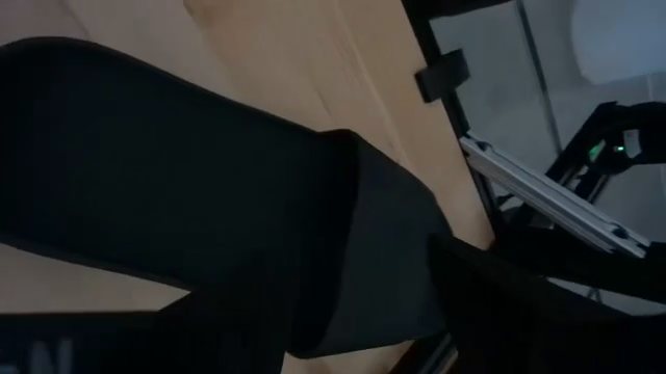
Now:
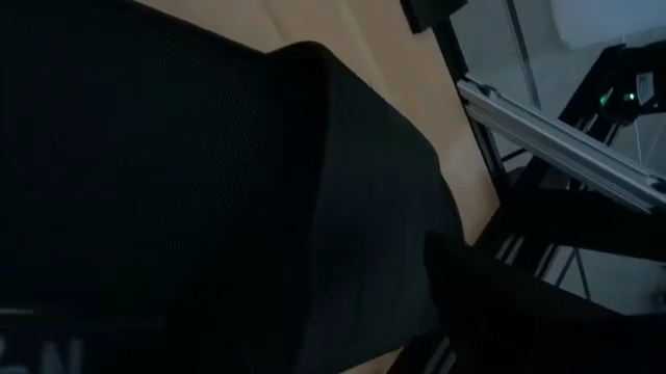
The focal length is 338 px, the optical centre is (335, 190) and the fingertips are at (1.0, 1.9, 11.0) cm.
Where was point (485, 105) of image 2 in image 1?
[482, 158]
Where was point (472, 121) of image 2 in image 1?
[473, 169]
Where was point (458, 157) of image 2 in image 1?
[459, 199]
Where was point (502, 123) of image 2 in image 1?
[495, 173]
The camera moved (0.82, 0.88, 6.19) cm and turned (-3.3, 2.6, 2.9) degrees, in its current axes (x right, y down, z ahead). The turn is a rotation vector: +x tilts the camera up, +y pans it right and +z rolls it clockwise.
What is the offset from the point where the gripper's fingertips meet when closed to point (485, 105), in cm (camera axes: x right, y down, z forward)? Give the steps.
In image 1: (482, 158)
Lens distortion: small
With the camera's turn undone = (482, 158) rotated by (3.3, -2.6, -2.9) degrees = (463, 132)
Shift in y = 132 − 105 = 27 px
Pixels from centre = 132 − 190 = -58 px
Depth = (focal length × move down − pixels from centre × move ahead) ÷ shift = (338 × 0.88 − (-58) × 6.19) ÷ 27 = (297.44 − (-359.02)) ÷ 27 = 656.46 ÷ 27 = 24.3 cm
Right of the camera = (x − centre x) × depth ÷ focal length = (485 − 335) × 24.3 ÷ 338 = 10.8 cm
Down from the camera = (y − centre y) × depth ÷ focal length = (105 − 190) × 24.3 ÷ 338 = -6.1 cm
Offset = (right, down, depth) − fingertips = (10.8, -6.1, 24.3) − (1.0, 1.9, 11.0) = (9.8, -8.0, 13.3) cm
Between the fingers? no
